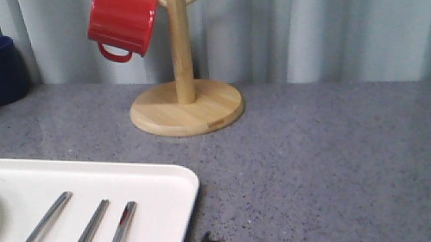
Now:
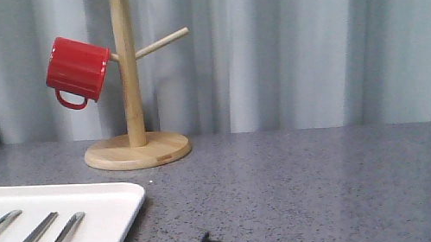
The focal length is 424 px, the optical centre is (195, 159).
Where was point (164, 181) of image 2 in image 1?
[217, 157]
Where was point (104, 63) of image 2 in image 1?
[151, 12]
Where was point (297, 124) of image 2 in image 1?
[364, 73]
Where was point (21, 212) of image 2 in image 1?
[71, 194]
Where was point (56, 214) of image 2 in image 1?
[108, 203]
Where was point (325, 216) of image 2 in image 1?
[399, 233]
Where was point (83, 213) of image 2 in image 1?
[135, 205]
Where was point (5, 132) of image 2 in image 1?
[45, 70]
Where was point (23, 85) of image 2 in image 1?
[61, 20]
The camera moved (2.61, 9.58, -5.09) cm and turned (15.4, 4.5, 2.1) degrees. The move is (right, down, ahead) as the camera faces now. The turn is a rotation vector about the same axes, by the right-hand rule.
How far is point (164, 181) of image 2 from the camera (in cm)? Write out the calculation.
Match in image 1: (217, 157)
Lens distortion: small
Corrected for the turn = (217, 157) rotated by (-15.4, -4.5, -2.1) degrees = (186, 273)
Shift in y = 273 − 181 = 92 px
Pixels from centre = 273 − 159 = 114 px
Depth = (focal length × move down − pixels from centre × move ahead) ÷ shift = (424 × 9.58 − 114 × (-5.09)) ÷ 92 = (4061.92 − (-580.26)) ÷ 92 = 4642.18 ÷ 92 = 50.5 cm
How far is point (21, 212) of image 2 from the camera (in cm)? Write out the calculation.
Match in image 1: (71, 194)
Lens distortion: small
Corrected for the turn = (71, 194) rotated by (-15.4, -4.5, -2.1) degrees = (28, 323)
Shift in y = 323 − 212 = 111 px
Pixels from centre = 323 − 159 = 164 px
Depth = (focal length × move down − pixels from centre × move ahead) ÷ shift = (424 × 9.58 − 164 × (-5.09)) ÷ 111 = (4061.92 − (-834.76)) ÷ 111 = 4896.68 ÷ 111 = 44.1 cm
